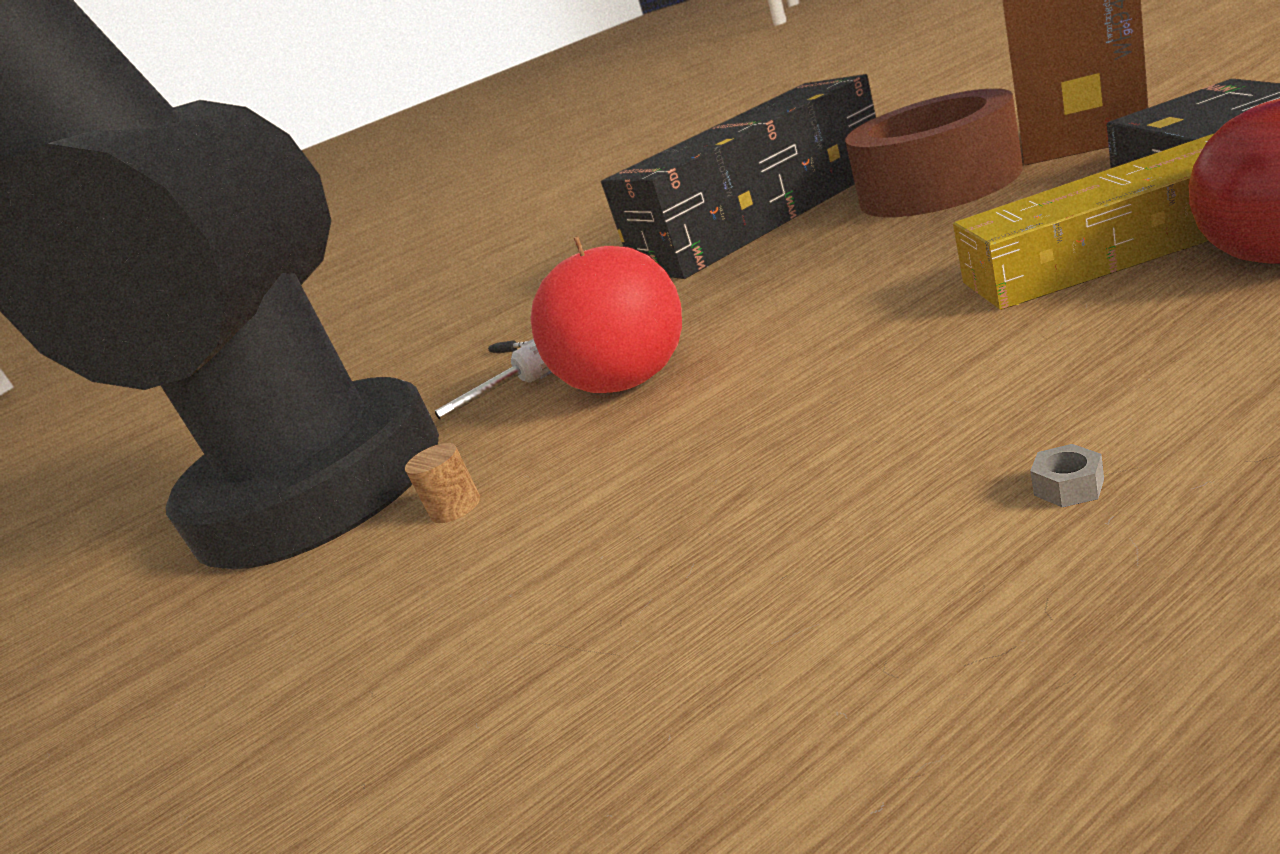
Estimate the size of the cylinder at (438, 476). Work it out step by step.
Physical span ≈ 3.6 cm
Opposite edges: (425, 449), (459, 517)
Apparent span = √((459 - 425)² + (517 - 449)²) = 76 px
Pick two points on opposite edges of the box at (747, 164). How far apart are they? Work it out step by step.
Physical span ≈ 8.9 cm
Opposite edges: (726, 120), (777, 227)
Apparent span = √((777 - 726)² + (227 - 120)²) = 119 px
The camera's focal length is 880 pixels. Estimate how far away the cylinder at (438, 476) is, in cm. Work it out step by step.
Distance from the camera = focal length × physical span / apparent span = 880 × 3.6 / 76 = 41.7 cm
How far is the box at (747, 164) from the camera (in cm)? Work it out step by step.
Distance from the camera = focal length × physical span / apparent span = 880 × 8.9 / 119 = 65.8 cm
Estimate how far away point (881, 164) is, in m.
0.567
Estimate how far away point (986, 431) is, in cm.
33.4
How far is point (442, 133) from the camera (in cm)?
239.7
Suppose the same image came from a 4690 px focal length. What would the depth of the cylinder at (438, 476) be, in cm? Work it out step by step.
Distance from the camera = focal length × physical span / apparent span = 4690 × 3.6 / 76 = 222.2 cm
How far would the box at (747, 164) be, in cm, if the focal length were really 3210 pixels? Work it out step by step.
Distance from the camera = focal length × physical span / apparent span = 3210 × 8.9 / 119 = 240.1 cm
